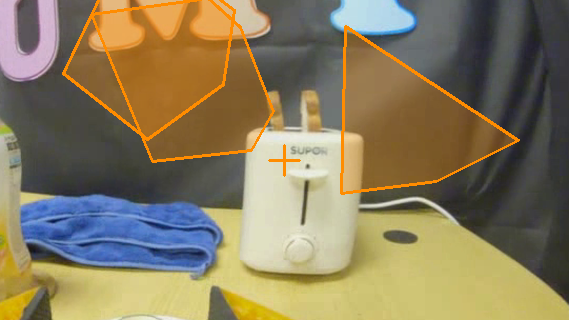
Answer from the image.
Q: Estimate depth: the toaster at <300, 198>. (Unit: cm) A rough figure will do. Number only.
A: 36
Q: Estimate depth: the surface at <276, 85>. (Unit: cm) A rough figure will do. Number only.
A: 67
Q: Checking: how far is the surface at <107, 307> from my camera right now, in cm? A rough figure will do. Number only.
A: 26
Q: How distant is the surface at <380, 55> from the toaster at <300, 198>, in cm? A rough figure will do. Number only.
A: 43
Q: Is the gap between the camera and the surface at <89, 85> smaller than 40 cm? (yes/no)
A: No
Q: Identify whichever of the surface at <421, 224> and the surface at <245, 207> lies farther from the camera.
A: surface at <421, 224>
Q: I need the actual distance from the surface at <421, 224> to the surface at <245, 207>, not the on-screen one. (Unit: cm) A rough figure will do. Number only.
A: 38
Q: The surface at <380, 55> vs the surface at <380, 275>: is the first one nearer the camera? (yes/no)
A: No
